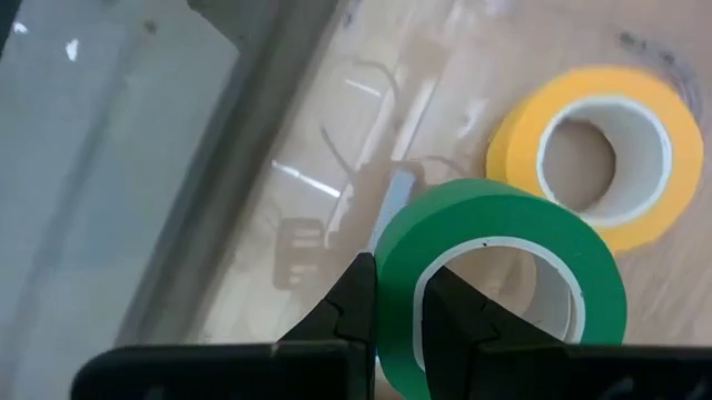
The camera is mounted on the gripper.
Q: Measure the yellow roll at pixel column 590, row 157 to the point at column 454, row 128, straight line. Report lengths in centimeters. A rough figure will do.
A: approximately 5 centimeters
Q: Depth to the yellow roll at pixel column 590, row 157, please. Report lengths in centimeters. A rough figure will do.
A: approximately 14 centimeters
Q: Measure the straight-line distance from the green tape roll at pixel column 501, row 279 to the point at column 592, row 200. Report lengths in centimeters. A rough figure will do.
A: approximately 5 centimeters
Q: Now determine: the point at column 501, row 223 or the point at column 592, row 200, which is farther from the camera?
A: the point at column 592, row 200
Q: How far off is the green tape roll at pixel column 501, row 279 from whoever took this picture (centimeters)? A rough figure will do.
A: approximately 14 centimeters
Q: What's the 3D distance the point at column 267, row 287 to the point at column 501, row 223 (centimeters)? A rough figure will do.
A: approximately 10 centimeters
Q: Can you estimate how far the point at column 544, row 159 is from the point at column 353, row 130 (centimeters)? A rough figure will do.
A: approximately 8 centimeters
